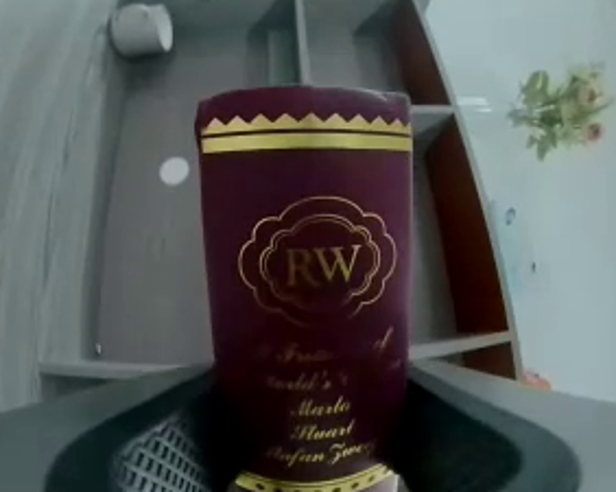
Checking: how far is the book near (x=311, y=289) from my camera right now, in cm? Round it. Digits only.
8
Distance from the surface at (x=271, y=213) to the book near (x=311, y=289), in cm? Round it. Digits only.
2
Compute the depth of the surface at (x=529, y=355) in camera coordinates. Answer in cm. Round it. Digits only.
48
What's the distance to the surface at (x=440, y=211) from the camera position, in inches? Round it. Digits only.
20
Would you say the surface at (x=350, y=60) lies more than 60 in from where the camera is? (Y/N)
N
